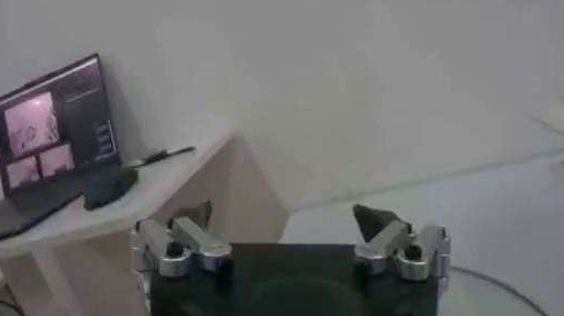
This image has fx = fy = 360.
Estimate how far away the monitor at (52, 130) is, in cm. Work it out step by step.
Actual size ≈ 23.8 cm
Edges: (39, 79), (65, 174)
Size in pixels = √((65 − 39)² + (174 − 79)²) = 98 px
Distance = focal length × actual size ÷ size in pixels = 360 × 23.8 ÷ 98 = 87.4 cm
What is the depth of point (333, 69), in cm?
67.2
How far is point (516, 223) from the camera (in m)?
0.478
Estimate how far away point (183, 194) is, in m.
0.831
